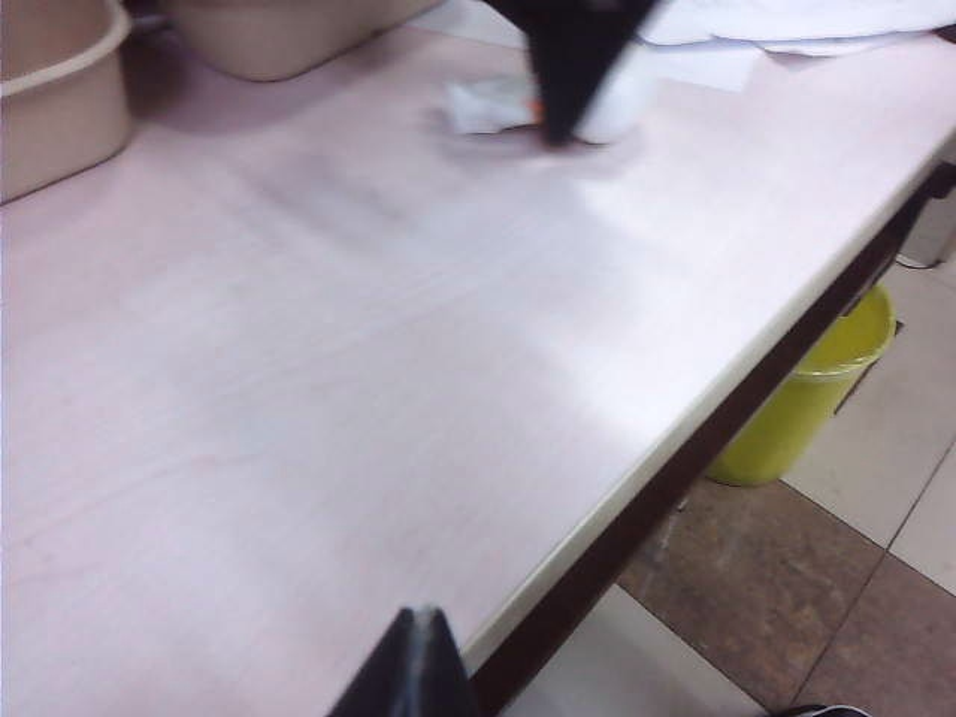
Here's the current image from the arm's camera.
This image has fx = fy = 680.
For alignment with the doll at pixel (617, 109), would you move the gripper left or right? Right
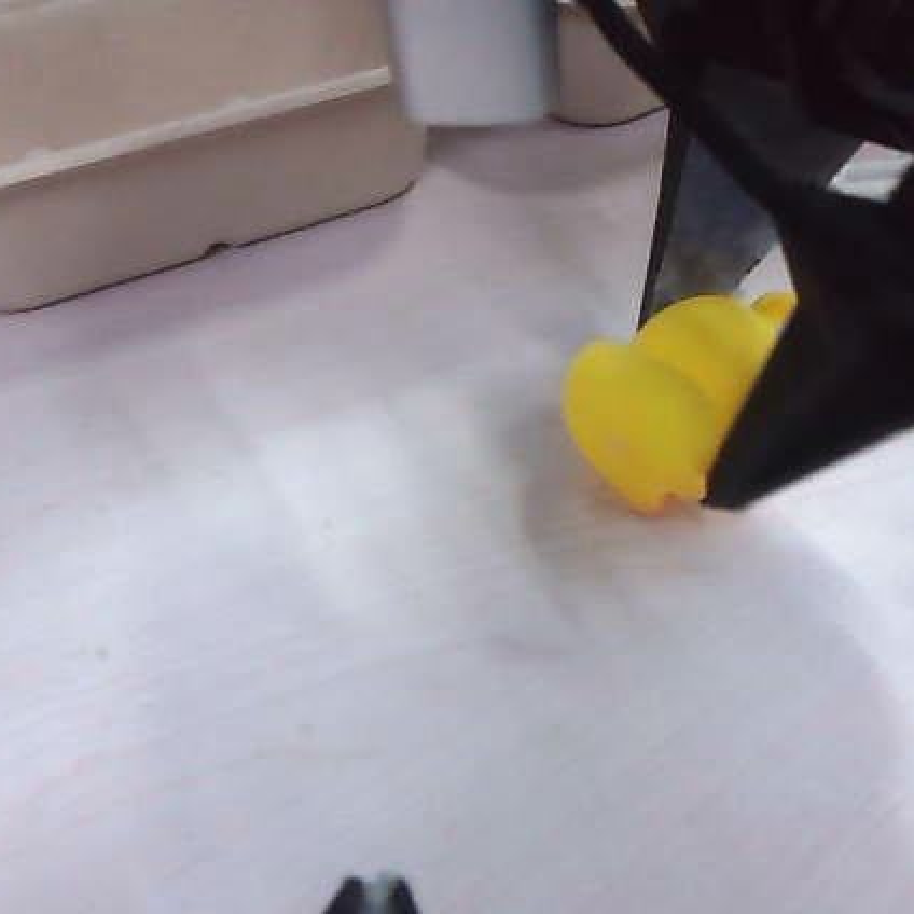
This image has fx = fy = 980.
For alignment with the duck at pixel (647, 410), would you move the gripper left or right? Right
